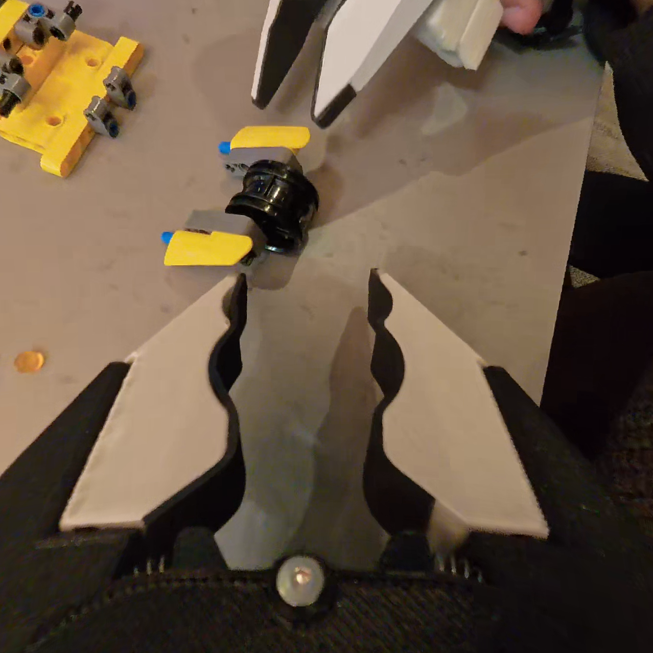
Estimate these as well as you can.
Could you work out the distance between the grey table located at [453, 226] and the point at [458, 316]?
I'd say 1.6in.
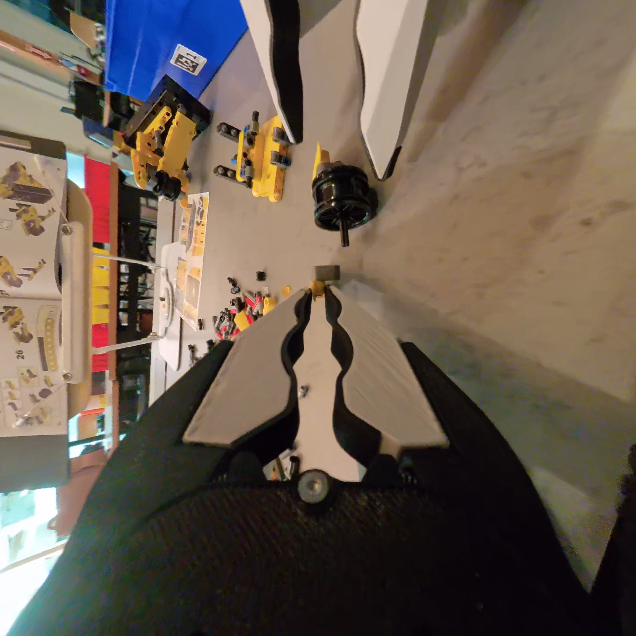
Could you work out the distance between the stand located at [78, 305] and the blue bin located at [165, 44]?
I'd say 12.7in.
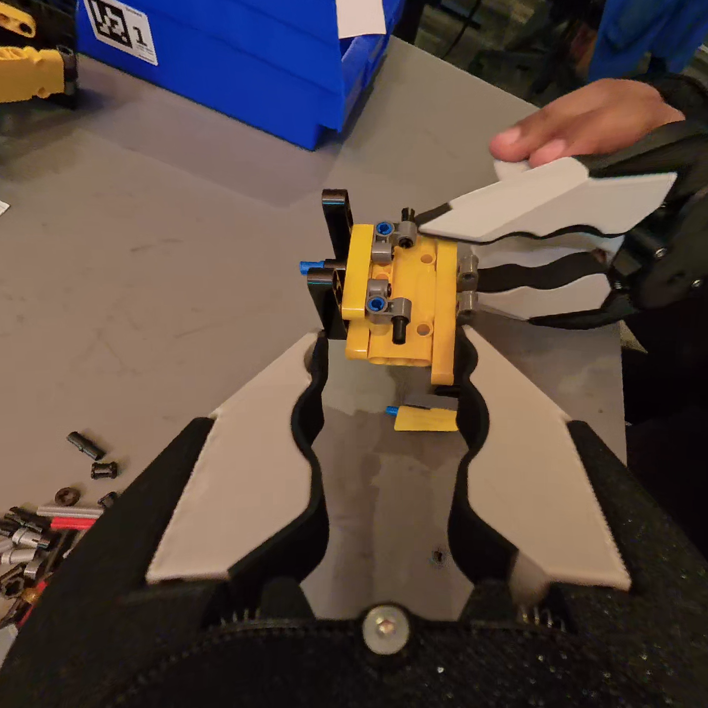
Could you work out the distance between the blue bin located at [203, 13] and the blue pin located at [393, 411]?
I'd say 10.2in.
